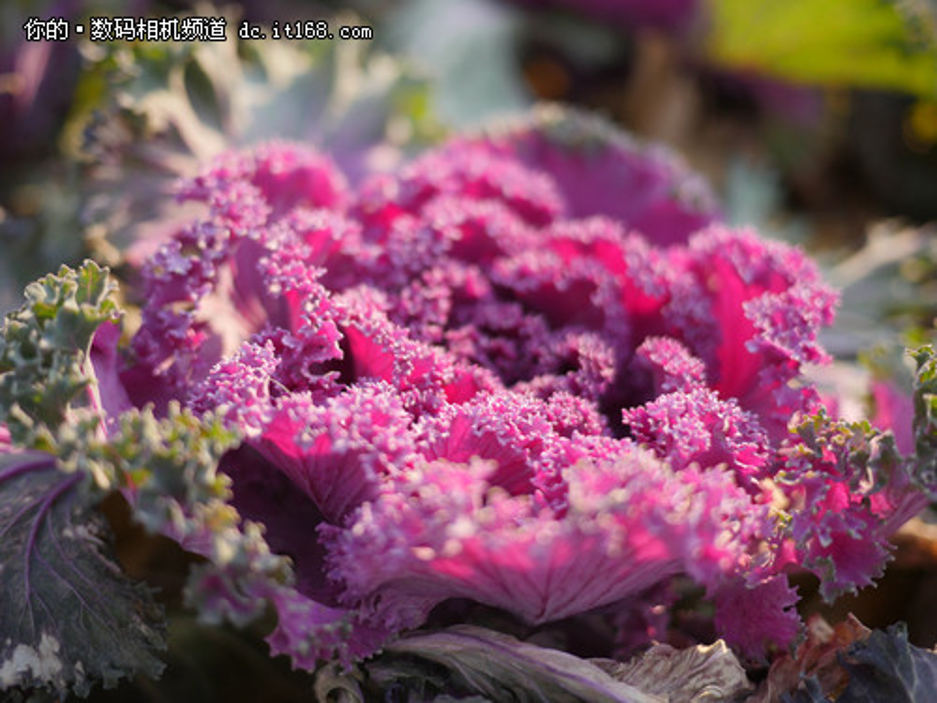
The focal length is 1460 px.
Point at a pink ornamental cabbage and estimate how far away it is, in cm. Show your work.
Position in the image: (505, 388)
Opposite edges: (145, 310), (921, 490)
Span in the image = sqrt((921 - 145)^2 + (490 - 310)^2) = 797 px
Actual span: about 23.0 cm
Depth = focal length * actual span / span in the image = 1460 * 23.0 / 797 = 42.1 cm
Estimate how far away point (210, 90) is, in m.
0.549
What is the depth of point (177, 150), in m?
0.531
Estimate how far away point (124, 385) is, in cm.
42.9
